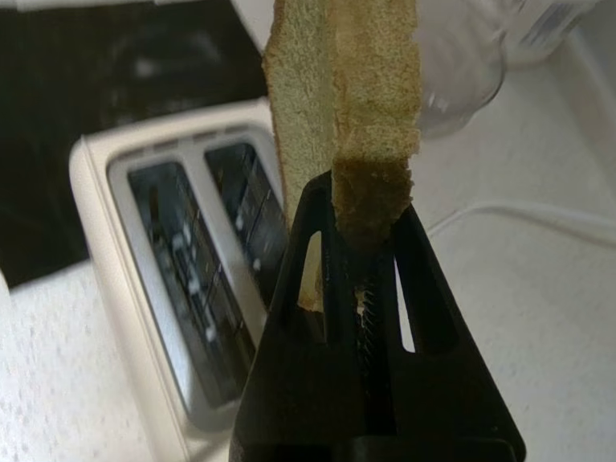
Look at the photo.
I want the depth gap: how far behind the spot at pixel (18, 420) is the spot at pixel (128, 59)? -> 3.7 inches.
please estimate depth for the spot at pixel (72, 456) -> 14.2 inches.
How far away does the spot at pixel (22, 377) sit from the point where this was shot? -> 14.7 inches.
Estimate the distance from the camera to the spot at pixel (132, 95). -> 17.5 inches.
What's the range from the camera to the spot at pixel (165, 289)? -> 9.9 inches.
